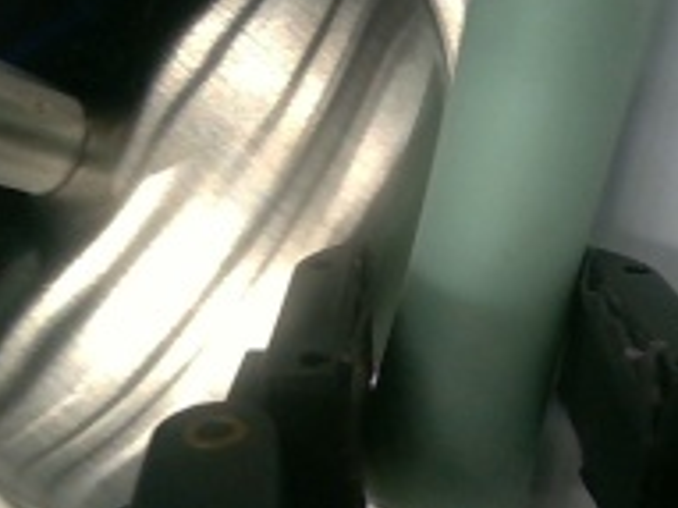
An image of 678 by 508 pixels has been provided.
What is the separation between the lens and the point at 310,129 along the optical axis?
12.8 cm

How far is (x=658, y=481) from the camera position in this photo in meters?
0.068

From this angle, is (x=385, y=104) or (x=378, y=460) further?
(x=385, y=104)

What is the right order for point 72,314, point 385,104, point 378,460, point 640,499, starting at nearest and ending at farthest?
point 640,499 < point 378,460 < point 385,104 < point 72,314

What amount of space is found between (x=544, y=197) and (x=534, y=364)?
1.9cm

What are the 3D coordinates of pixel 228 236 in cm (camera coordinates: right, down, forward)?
(-1.8, -0.3, 13.2)

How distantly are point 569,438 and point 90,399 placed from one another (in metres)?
0.085

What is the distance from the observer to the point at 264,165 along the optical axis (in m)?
0.131

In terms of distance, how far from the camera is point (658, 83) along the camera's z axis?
0.354 feet

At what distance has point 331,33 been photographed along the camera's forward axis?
0.128m

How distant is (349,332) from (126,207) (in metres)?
0.071

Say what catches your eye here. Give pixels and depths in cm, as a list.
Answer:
- pale green handle (530, 119): 8.3 cm

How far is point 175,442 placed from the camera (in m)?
0.067

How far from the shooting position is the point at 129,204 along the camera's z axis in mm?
139

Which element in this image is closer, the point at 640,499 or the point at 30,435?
the point at 640,499

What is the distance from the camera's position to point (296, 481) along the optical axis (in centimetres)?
7.4

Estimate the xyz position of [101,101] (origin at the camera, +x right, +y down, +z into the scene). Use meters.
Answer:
(-0.042, -0.027, 0.141)

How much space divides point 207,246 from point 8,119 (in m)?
0.036
